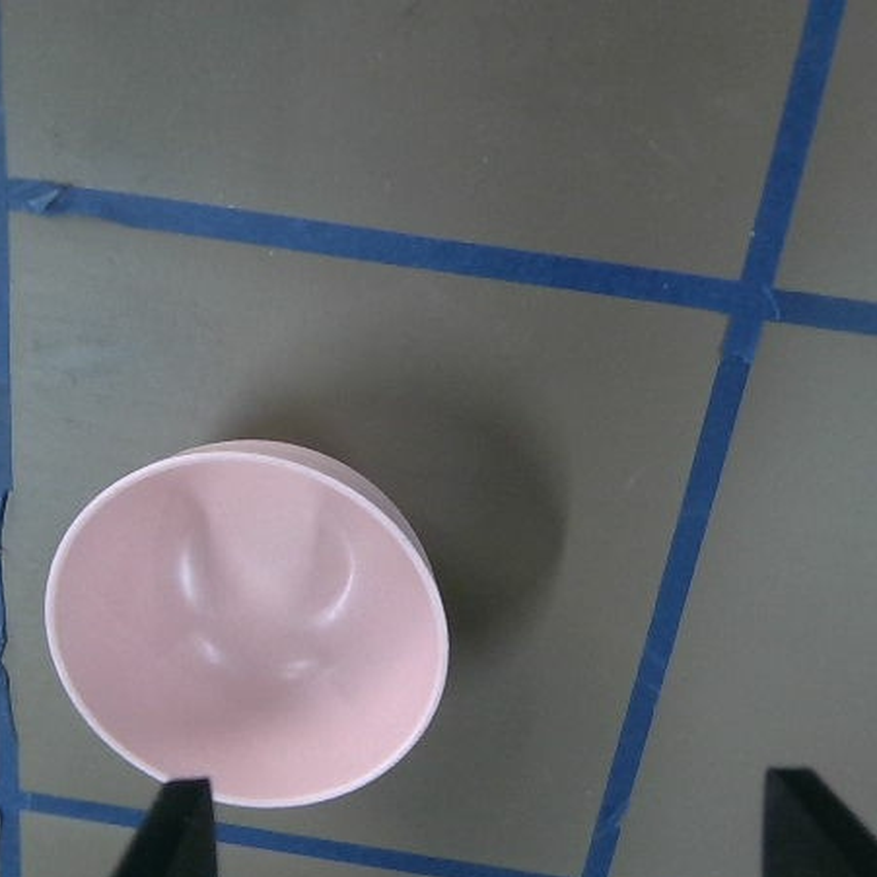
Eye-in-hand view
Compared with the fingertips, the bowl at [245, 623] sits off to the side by 74 mm left.
